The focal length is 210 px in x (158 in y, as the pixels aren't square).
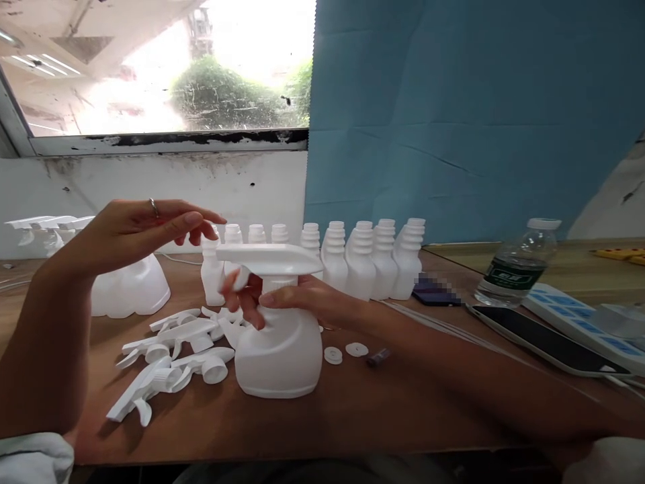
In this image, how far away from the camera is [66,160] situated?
1.424 ft

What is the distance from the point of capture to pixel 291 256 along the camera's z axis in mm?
172

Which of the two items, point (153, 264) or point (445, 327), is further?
point (445, 327)

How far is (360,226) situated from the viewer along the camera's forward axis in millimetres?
427

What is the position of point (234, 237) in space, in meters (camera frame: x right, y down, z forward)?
(-0.160, -0.011, 0.370)

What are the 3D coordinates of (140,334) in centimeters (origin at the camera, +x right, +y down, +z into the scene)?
(-32.4, 22.4, 31.1)

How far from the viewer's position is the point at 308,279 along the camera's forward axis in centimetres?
20.1

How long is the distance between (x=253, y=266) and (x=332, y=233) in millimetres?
273

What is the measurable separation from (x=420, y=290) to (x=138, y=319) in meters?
0.615

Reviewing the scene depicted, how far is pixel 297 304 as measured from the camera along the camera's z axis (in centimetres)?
16.6

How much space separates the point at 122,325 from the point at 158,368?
7.18 inches

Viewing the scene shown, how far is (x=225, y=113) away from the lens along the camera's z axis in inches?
21.69

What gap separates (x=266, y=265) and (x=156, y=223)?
101 mm

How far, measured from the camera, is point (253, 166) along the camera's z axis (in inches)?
23.41

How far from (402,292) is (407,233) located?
15.9cm

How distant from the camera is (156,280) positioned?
1.220 feet

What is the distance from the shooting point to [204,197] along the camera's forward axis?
59.0cm

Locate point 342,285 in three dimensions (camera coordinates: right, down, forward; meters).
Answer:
(0.035, 0.111, 0.438)

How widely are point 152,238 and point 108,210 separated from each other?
1.75 inches
